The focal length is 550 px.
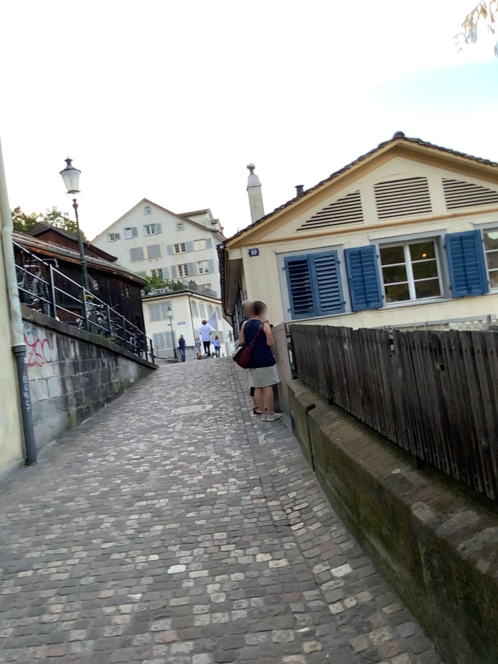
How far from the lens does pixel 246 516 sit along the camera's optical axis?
12.8ft

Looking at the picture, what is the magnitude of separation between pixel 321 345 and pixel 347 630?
83.5 inches

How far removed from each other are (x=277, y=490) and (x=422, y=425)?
2.24 m

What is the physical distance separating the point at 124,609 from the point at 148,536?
92 centimetres

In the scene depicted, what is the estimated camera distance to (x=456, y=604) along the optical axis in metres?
1.88

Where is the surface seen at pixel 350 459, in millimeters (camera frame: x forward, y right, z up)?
(3098, 577, -757)

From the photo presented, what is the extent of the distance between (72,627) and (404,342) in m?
2.10

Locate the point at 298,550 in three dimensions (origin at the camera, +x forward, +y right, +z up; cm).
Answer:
(326, 30, -134)

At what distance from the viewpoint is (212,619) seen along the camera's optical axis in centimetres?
263

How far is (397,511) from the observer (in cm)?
245

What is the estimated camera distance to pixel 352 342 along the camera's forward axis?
331cm

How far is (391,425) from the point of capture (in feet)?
9.39

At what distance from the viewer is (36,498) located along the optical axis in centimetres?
482

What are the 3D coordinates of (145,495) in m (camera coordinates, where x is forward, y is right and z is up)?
(4.60, -0.86, -1.43)

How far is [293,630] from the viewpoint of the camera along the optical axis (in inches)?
97.9

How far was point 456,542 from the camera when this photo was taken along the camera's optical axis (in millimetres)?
1886
